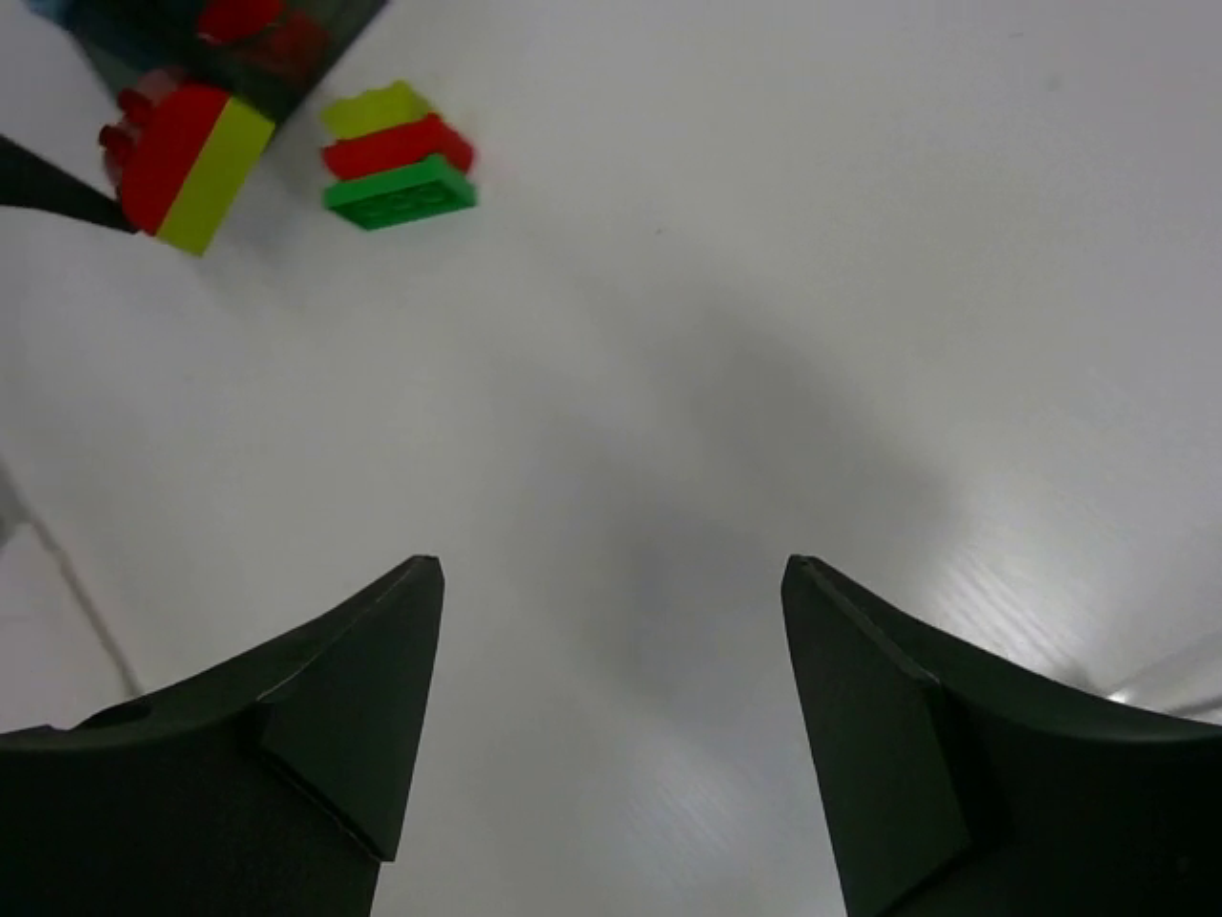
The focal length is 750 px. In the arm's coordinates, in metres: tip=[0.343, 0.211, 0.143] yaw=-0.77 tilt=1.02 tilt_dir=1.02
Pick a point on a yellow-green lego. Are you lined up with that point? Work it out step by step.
Yellow-green lego: pixel (392, 106)
Going straight down, the gripper lands at: (751, 567)
Error right in the picture ~ -0.145 m
Error up in the picture ~ 0.203 m
Picture right, in the arm's axes = (cos(yaw), sin(yaw)) = (cos(-0.77), sin(-0.77)) = (0.718, -0.696)
Picture up, in the arm's axes = (-sin(yaw), cos(yaw)) = (0.696, 0.718)
Move = error right * picture right + error up * picture up = -0.145 * (0.718, -0.696) + 0.203 * (0.696, 0.718) = (0.037, 0.247) m
New position = tip + move = (0.343, 0.211) + (0.037, 0.247) = (0.380, 0.458) m
Length of the move = sqrt(0.037**2 + 0.247**2) = 0.250 m
Lined up (within 0.02 m)? 0.250 >= 0.02, so no
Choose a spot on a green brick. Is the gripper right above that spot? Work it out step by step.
Green brick: pixel (426, 190)
Going straight down, the gripper lands at: (751, 567)
Error right in the picture ~ -0.135 m
Error up in the picture ~ 0.168 m
Picture right, in the arm's axes = (cos(yaw), sin(yaw)) = (cos(-0.77), sin(-0.77)) = (0.718, -0.696)
Picture up, in the arm's axes = (-sin(yaw), cos(yaw)) = (0.696, 0.718)
Move = error right * picture right + error up * picture up = -0.135 * (0.718, -0.696) + 0.168 * (0.696, 0.718) = (0.020, 0.215) m
New position = tip + move = (0.343, 0.211) + (0.020, 0.215) = (0.363, 0.426) m
Length of the move = sqrt(0.020**2 + 0.215**2) = 0.216 m
Lined up (within 0.02 m)? 0.216 >= 0.02, so no
